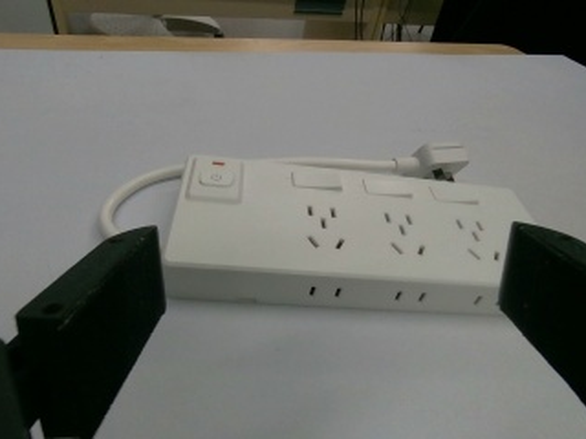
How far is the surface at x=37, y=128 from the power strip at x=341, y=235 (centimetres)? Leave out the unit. 22.0
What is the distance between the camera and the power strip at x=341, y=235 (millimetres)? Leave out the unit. 208
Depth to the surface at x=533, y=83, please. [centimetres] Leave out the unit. 51.4
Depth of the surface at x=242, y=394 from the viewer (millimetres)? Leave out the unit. 163
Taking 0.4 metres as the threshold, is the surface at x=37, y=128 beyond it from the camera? no
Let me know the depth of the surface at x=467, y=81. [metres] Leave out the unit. 0.477
